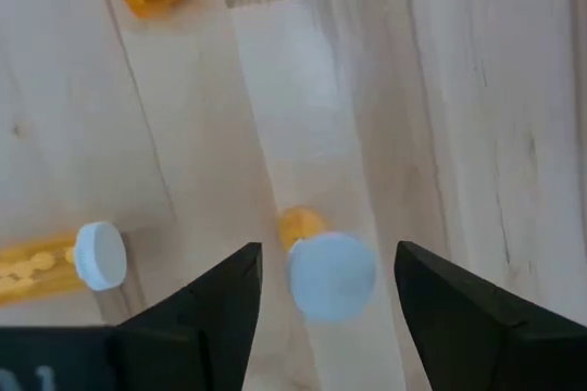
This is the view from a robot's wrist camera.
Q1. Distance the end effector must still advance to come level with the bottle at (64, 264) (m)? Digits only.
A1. 0.020

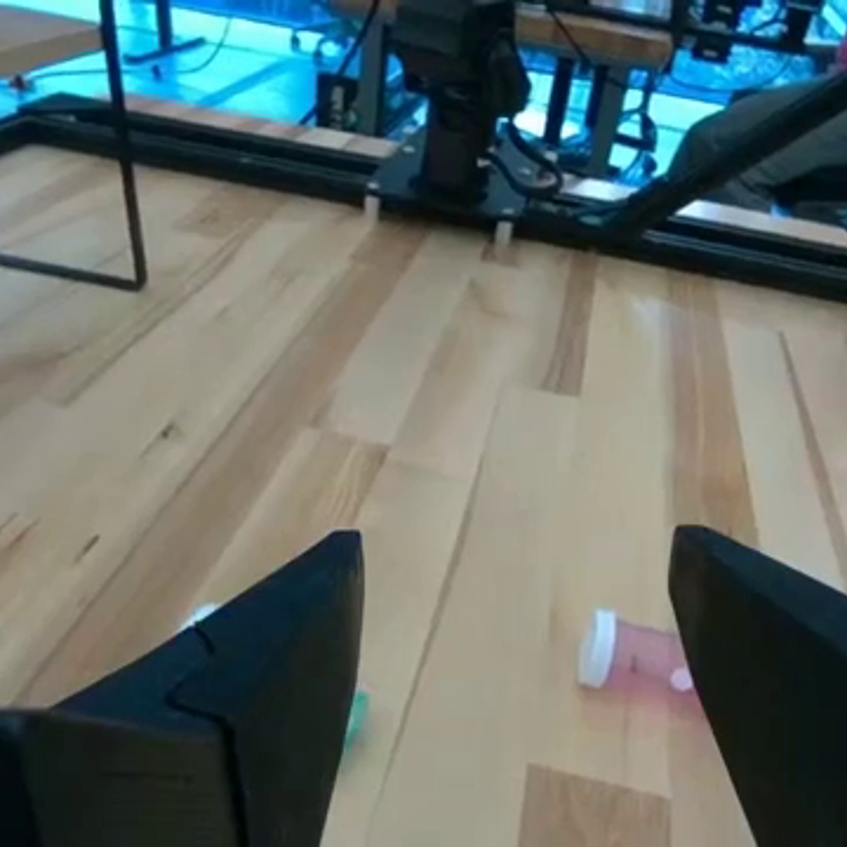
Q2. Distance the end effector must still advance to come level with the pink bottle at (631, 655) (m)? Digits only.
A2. 0.141

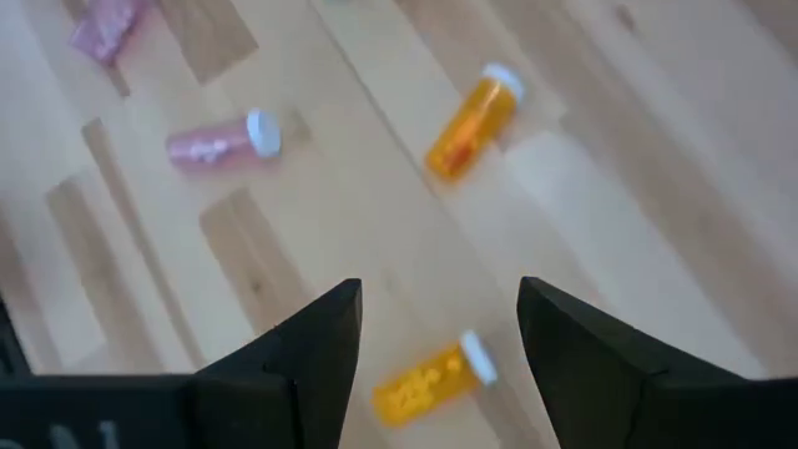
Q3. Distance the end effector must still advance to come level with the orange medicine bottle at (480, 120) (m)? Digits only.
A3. 0.131

